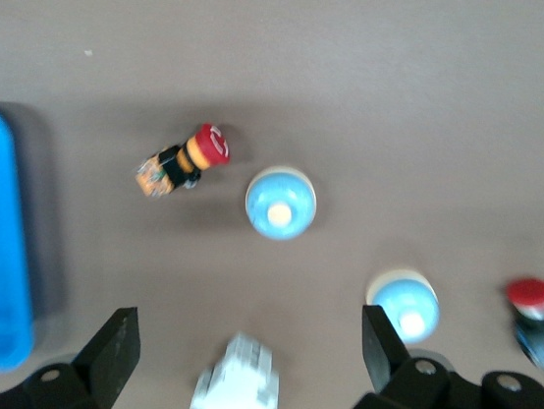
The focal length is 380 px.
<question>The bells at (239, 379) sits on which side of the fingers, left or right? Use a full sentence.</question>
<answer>To bring the tool in line with the bells at (239, 379), nudge it left.</answer>
